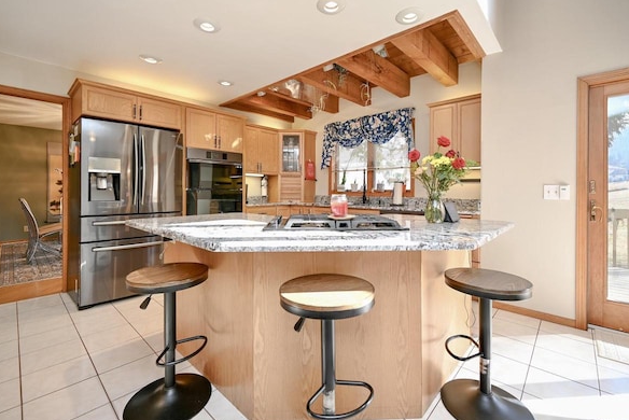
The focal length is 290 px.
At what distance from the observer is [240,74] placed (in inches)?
127

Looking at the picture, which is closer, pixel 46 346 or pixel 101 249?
pixel 46 346

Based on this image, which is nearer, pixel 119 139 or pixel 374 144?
pixel 119 139

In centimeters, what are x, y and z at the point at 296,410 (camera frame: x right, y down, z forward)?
(-9, 99, 142)

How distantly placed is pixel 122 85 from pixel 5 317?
265 cm

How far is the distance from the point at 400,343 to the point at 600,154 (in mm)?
2399

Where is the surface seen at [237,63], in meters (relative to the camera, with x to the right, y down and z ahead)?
(-0.78, -1.50, 2.93)

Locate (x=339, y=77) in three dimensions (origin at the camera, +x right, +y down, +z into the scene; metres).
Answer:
(0.33, -1.73, 3.71)

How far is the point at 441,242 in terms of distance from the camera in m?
1.06

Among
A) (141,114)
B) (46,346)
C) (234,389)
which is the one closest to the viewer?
(234,389)

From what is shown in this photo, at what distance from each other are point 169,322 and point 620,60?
11.9ft

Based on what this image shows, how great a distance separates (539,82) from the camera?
2518 mm

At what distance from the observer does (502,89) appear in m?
2.72

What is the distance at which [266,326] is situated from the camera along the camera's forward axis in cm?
139

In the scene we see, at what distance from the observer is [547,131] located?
2.48 meters

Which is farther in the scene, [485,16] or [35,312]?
[35,312]

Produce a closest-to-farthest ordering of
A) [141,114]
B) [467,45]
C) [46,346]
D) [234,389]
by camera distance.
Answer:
[234,389] → [46,346] → [467,45] → [141,114]

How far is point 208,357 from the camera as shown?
174cm

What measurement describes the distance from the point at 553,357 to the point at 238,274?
219 centimetres

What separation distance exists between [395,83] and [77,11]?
3.26m

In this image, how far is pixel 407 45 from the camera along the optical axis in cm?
262

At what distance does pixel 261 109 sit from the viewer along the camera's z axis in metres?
4.99

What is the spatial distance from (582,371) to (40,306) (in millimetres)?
4553
